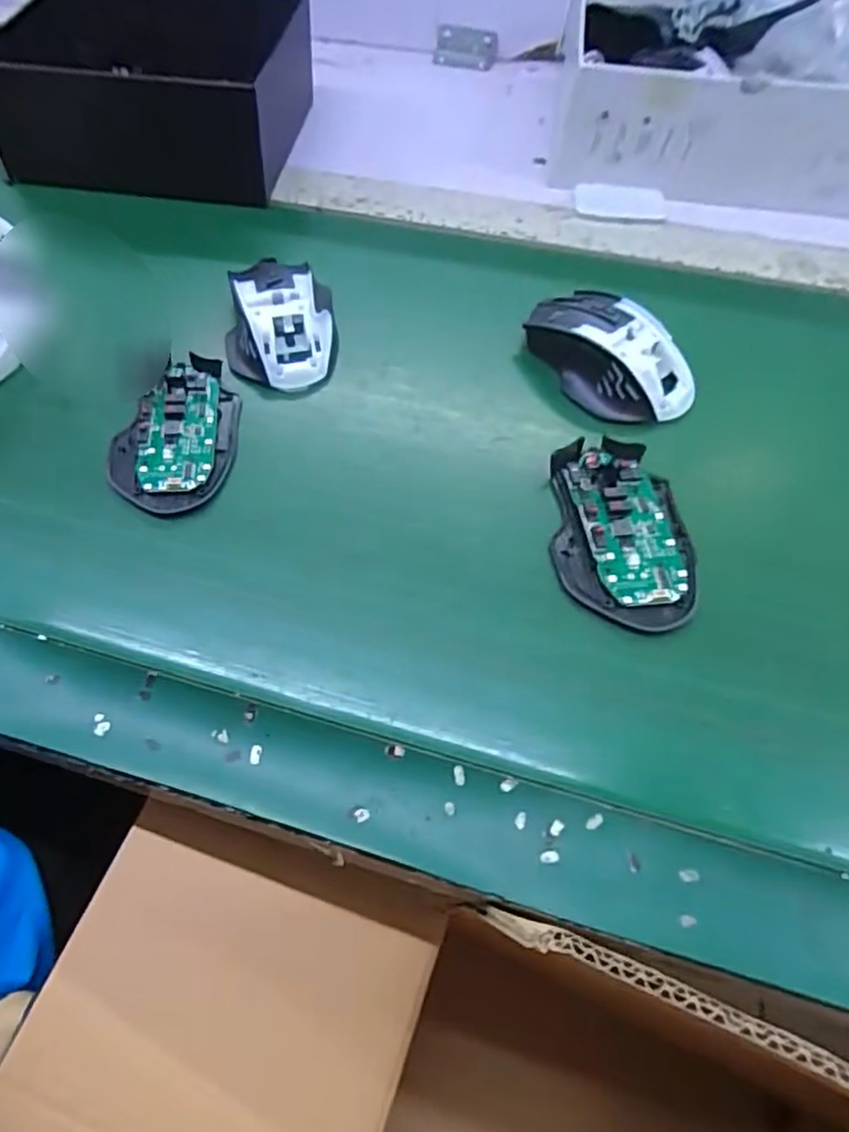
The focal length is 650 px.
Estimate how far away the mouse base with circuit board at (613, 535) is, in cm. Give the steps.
Edges: (625, 442), (625, 630)
Real size ~ 10.3 cm
Apparent size = 630 - 442 = 188 px
Distance from the camera = focal length * real size / apparent size = 650 * 10.3 / 188 = 35.6 cm
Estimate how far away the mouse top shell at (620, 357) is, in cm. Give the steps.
Edges: (530, 353), (682, 353)
Real size ~ 9.8 cm
Apparent size = 682 - 530 = 152 px
Distance from the camera = focal length * real size / apparent size = 650 * 9.8 / 152 = 41.9 cm
